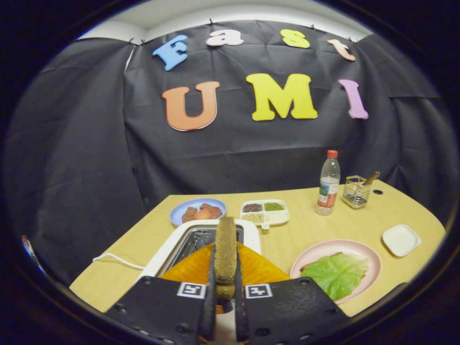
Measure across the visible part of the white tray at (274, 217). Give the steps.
Real size ~ 16.4 cm
Opposite edges: (239, 214), (289, 214)
Size in the image = 289 - 239 = 50 px
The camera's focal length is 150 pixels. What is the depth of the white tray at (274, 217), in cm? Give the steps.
Depth = focal length * real size / size in the image = 150 * 16.4 / 50 = 49.2 cm
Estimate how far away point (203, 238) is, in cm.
20.5
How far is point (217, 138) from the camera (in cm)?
75.7
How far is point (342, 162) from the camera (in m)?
0.736
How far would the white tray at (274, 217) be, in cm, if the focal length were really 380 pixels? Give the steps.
Depth = focal length * real size / size in the image = 380 * 16.4 / 50 = 124.6 cm
